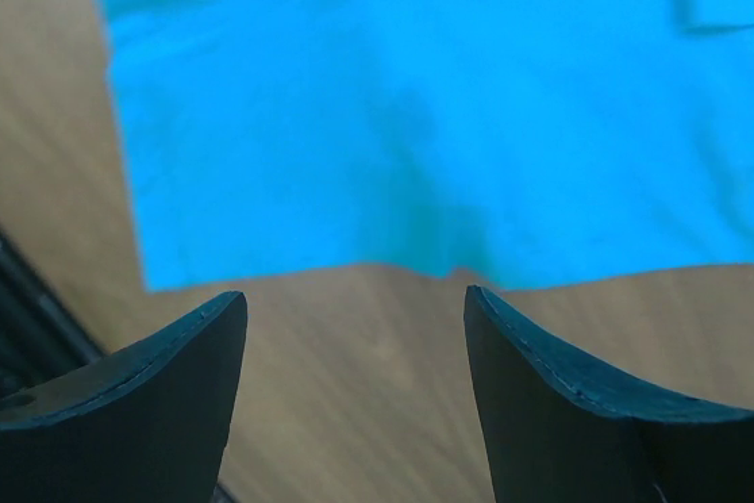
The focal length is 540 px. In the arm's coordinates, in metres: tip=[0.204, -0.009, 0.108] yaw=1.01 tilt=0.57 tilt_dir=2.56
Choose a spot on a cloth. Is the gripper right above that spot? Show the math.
Cloth: at (411, 92)
Spot straight below the gripper: (359, 215)
Gap right in the picture ≈ 0.022 m
Gap up in the picture ≈ 0.052 m
Picture right, in the arm's axes = (cos(yaw), sin(yaw)) = (cos(1.01), sin(1.01)) = (0.532, 0.847)
Picture up, in the arm's axes = (-sin(yaw), cos(yaw)) = (-0.847, 0.532)
Move = gap right × picture right + gap up × picture up = 0.022 × (0.532, 0.847) + 0.052 × (-0.847, 0.532) = (-0.032, 0.046) m
New position = tip + move = (0.204, -0.009) + (-0.032, 0.046) = (0.172, 0.037) m
Distance to move = √((-0.032)² + 0.046²) = 0.056 m
Lined up (within 0.02 m)? 0.056 ≥ 0.02, so no
